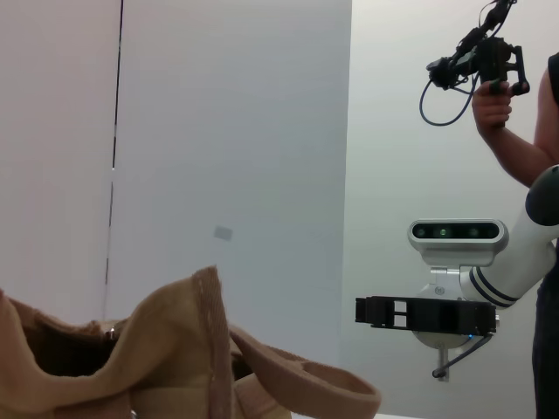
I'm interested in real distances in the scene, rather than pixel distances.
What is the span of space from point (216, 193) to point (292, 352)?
27.8cm

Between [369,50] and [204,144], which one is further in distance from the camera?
[369,50]

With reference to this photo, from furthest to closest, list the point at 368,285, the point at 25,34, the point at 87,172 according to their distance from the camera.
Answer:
the point at 368,285, the point at 87,172, the point at 25,34

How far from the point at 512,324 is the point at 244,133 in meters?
1.286

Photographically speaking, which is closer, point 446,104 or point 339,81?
point 339,81

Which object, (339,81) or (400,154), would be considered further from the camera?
(400,154)

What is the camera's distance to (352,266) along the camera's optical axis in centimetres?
169.1

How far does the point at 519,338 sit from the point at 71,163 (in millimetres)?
1519

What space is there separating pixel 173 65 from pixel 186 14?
0.087m

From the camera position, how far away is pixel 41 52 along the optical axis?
2.268 feet

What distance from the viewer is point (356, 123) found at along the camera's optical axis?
1.722 m

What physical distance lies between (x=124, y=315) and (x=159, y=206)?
184 mm

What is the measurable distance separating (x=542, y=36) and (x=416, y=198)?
63.7cm

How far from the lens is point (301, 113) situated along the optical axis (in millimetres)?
854

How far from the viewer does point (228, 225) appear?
2.803 feet

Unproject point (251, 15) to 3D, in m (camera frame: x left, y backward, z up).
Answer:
(0.036, -0.875, 0.322)

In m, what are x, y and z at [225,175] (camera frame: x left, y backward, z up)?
(0.078, -0.861, 0.060)

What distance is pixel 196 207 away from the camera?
0.862 metres

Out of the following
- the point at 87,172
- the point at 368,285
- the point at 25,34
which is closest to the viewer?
the point at 25,34

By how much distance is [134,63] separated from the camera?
889mm

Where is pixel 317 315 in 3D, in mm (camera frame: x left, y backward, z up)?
(-68, -828, -162)

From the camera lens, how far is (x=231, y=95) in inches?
34.22

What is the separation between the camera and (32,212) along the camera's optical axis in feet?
2.247
